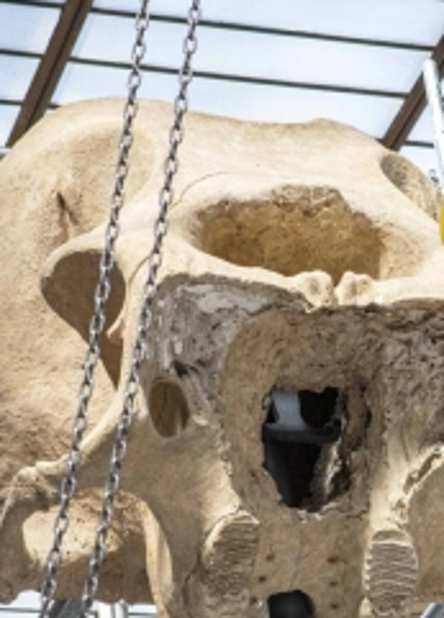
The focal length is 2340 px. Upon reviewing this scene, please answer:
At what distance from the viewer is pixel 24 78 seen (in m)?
11.5

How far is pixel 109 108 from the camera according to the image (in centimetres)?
637

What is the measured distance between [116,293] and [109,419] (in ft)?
1.19

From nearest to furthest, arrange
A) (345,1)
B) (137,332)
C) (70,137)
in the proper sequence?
(137,332)
(70,137)
(345,1)

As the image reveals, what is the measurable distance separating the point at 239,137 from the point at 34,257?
623 millimetres

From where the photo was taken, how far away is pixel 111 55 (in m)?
11.4

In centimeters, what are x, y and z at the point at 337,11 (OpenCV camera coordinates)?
(55, -142, 1127)

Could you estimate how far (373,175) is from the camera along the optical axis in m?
5.92

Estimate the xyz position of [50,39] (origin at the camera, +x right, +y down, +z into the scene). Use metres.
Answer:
(-0.81, -1.27, 11.25)

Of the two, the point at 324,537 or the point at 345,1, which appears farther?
the point at 345,1

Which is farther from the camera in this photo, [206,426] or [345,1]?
[345,1]

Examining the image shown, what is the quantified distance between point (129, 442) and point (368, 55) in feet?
21.5

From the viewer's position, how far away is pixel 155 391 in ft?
17.7

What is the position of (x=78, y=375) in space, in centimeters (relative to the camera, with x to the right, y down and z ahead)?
(-36, 17, 587)

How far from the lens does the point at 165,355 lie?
5257 mm

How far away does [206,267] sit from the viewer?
5.28m

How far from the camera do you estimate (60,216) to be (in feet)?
19.9

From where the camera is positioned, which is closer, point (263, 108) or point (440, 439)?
point (440, 439)

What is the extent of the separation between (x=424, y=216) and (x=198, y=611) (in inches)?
45.3

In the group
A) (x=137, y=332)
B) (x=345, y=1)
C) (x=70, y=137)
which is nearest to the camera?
(x=137, y=332)

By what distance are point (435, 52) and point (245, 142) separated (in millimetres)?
5658

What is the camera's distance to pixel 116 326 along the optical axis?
5458 millimetres

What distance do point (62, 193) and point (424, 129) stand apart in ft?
20.3
